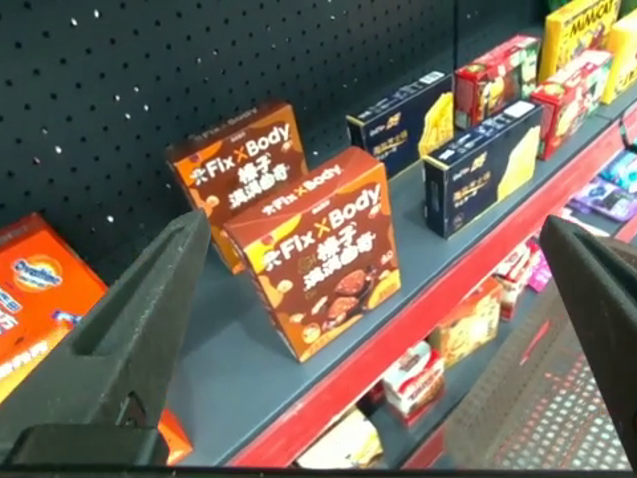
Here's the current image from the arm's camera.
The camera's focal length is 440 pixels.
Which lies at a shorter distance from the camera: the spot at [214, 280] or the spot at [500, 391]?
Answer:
spot at [500, 391]
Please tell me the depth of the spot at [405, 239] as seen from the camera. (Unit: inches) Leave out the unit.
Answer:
21.4
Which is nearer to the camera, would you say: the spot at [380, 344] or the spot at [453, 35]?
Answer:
spot at [380, 344]
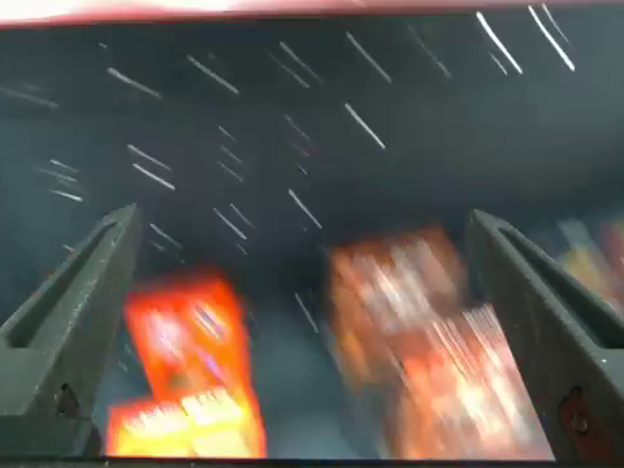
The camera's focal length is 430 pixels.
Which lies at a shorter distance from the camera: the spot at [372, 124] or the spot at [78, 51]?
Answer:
spot at [78, 51]
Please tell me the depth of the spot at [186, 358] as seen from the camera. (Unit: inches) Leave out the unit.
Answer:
17.4
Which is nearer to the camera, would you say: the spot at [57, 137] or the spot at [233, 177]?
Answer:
spot at [57, 137]
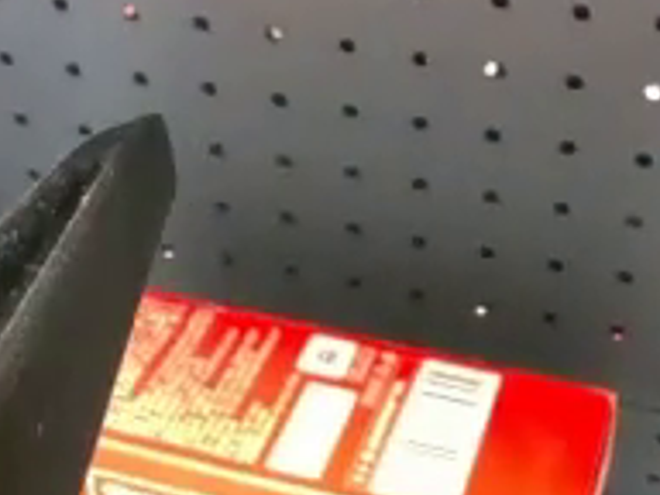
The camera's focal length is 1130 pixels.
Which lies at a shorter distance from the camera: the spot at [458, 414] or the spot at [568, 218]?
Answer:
spot at [458, 414]
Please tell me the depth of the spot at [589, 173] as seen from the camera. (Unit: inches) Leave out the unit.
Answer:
14.4
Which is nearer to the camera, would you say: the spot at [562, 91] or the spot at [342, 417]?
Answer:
spot at [342, 417]
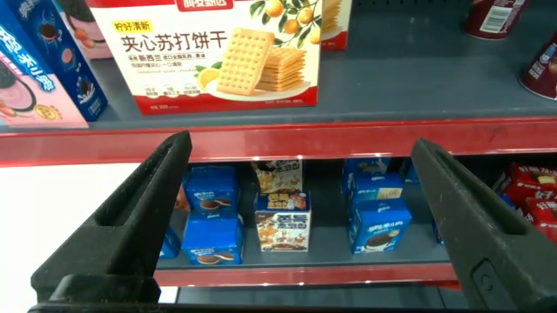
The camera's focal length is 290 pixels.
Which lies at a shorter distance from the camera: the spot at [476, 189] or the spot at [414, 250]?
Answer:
spot at [476, 189]
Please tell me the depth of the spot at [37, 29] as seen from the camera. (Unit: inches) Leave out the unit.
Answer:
9.8
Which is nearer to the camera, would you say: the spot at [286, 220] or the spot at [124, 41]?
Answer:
spot at [124, 41]
